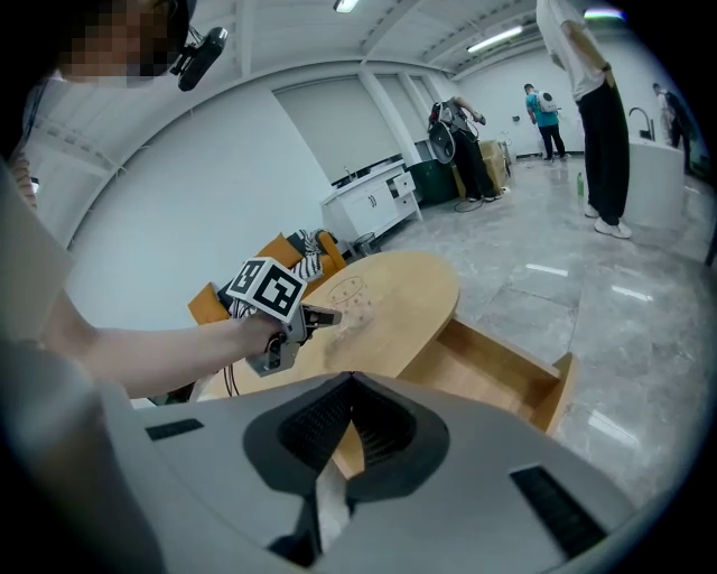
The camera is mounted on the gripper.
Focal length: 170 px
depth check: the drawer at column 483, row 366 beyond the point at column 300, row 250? no
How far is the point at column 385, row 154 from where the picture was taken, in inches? 89.3
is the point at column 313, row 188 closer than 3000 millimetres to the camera yes
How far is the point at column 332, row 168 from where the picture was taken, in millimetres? 1975
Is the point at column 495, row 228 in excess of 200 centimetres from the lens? no
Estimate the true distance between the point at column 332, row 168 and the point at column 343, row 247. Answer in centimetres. 108.9
